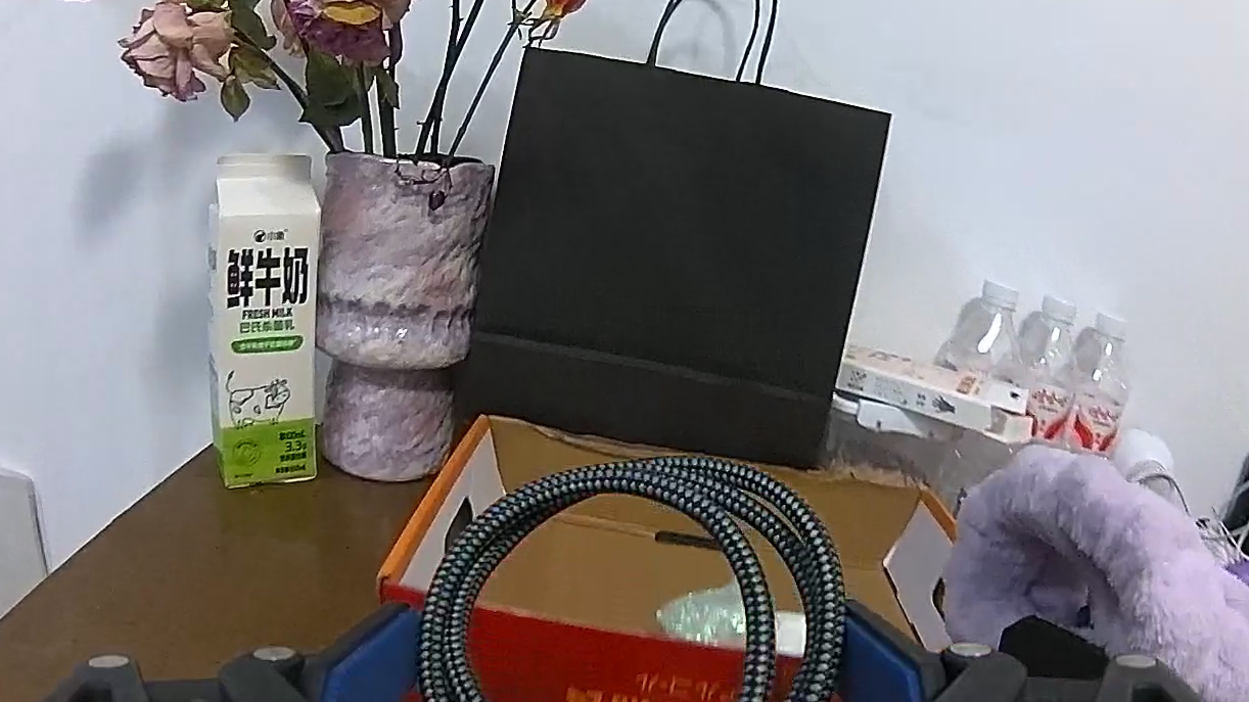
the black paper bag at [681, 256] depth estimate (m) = 0.500
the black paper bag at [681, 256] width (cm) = 25.5
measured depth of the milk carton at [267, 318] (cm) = 47.7
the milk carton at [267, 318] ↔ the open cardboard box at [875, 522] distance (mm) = 458
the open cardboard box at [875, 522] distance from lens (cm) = 54.0
